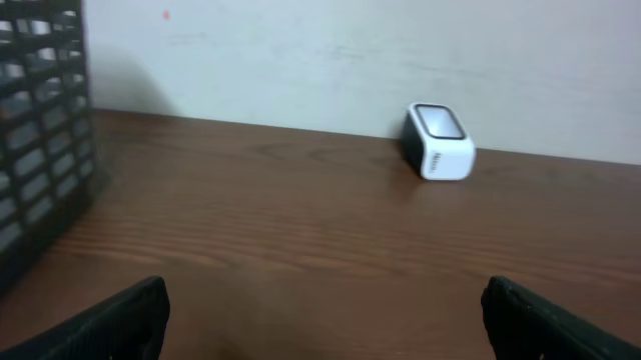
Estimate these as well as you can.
Moving straight along its axis, the tool tip reaches the level of the grey slatted basket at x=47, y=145 after 180 mm.
To grasp the grey slatted basket, the jaws have to slide left.
